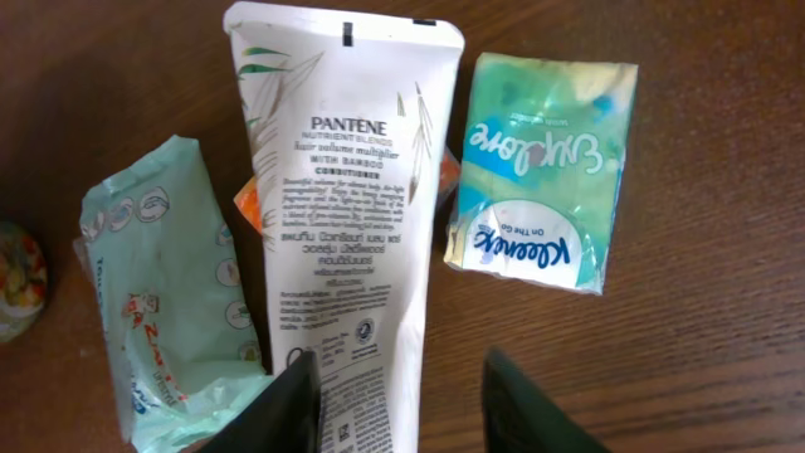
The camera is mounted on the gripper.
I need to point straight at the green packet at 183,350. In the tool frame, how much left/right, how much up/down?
Left 8.5 cm, down 4.0 cm
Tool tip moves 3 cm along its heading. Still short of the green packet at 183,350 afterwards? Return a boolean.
True
